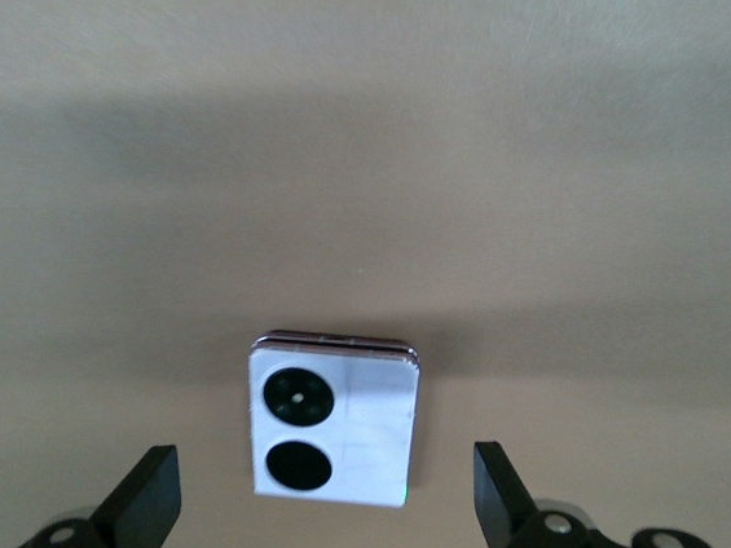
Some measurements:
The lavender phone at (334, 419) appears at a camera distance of 0.226 metres.
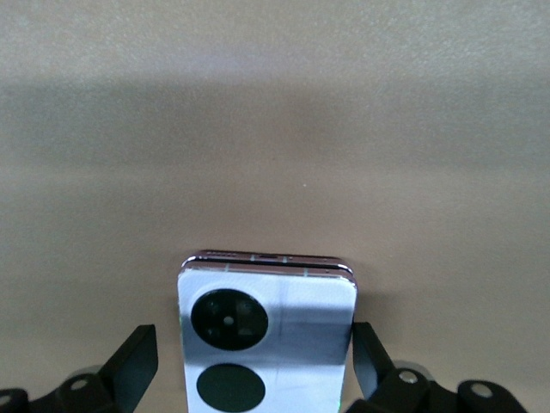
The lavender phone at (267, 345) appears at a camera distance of 0.143 metres.
